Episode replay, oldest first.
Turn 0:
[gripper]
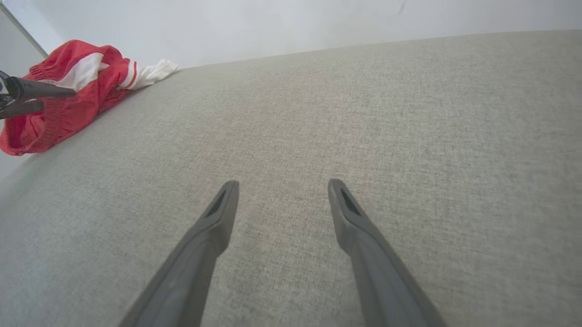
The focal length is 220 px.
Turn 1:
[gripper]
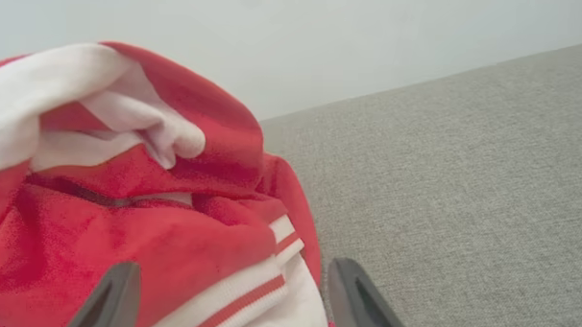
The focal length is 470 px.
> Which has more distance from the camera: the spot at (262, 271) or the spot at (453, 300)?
It's the spot at (453, 300).
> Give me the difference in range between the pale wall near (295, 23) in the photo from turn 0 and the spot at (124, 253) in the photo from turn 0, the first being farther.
The gap is 314 mm.
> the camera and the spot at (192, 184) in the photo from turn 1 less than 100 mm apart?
no
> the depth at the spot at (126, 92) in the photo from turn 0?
The spot at (126, 92) in the photo from turn 0 sits about 382 mm away.
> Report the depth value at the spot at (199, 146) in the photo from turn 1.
183 mm.
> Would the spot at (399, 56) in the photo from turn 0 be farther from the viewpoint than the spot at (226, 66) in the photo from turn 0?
no
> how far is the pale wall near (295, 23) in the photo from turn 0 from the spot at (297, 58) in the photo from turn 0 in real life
About 244 mm, straight-line.
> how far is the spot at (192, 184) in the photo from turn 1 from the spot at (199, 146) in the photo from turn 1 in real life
Best guess: 17 mm.
